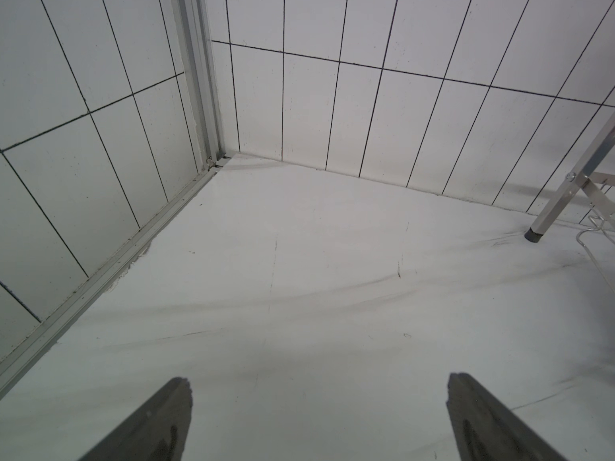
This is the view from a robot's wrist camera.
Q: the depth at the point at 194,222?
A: 30.4 cm, roughly.
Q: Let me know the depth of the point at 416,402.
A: It's about 19.0 cm away.
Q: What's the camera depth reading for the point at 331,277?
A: Looks like 26.3 cm.
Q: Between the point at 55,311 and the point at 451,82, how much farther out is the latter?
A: 11.3 cm.
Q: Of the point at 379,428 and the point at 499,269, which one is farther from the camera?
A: The point at 499,269 lies farther out.
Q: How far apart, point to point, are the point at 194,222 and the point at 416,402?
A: It's about 26.6 cm.
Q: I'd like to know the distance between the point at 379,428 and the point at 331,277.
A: It comes to 12.0 cm.
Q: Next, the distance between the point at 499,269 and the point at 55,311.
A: Close to 44.8 cm.
